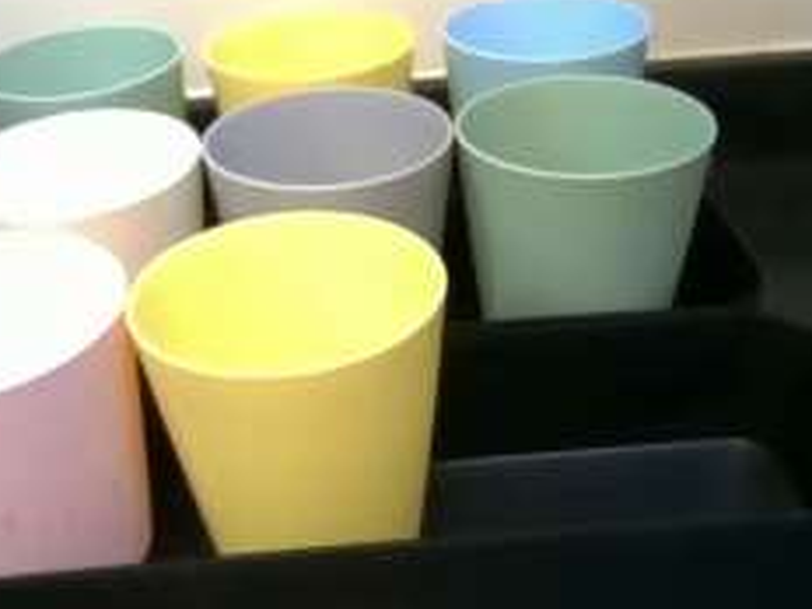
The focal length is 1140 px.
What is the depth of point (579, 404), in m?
0.331
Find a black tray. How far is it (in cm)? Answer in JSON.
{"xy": [666, 474], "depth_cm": 33.3}
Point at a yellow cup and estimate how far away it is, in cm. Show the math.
Position in the image: (288, 306)
Endpoints: (279, 213), (309, 545)
Apparent size = sqrt((309 - 279)^2 + (545 - 213)^2) = 333 px
Physical size: about 8.6 cm
Depth = focal length * physical size / apparent size = 1140 * 8.6 / 333 = 29.4 cm
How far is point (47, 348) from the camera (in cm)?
30.3
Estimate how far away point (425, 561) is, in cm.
26.6
